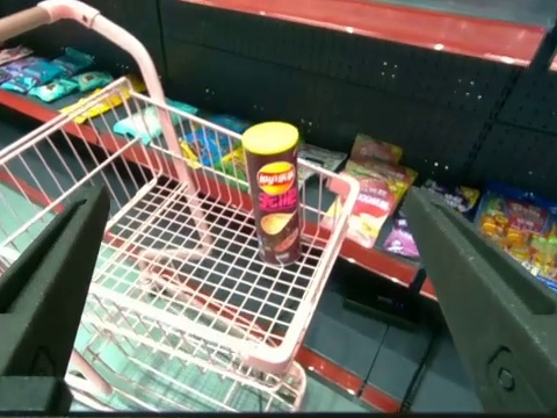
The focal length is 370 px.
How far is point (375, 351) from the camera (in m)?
0.987
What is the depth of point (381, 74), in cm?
79.1
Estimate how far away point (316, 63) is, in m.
0.851
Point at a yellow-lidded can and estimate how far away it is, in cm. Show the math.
Position in the image: (270, 137)
Opposite edges: (251, 193), (299, 192)
Apparent size = √((299 − 251)² + (193 − 192)²) = 48 px
Physical size ≈ 6.2 cm
Depth = focal length × physical size ÷ apparent size = 370 × 6.2 ÷ 48 = 47.8 cm
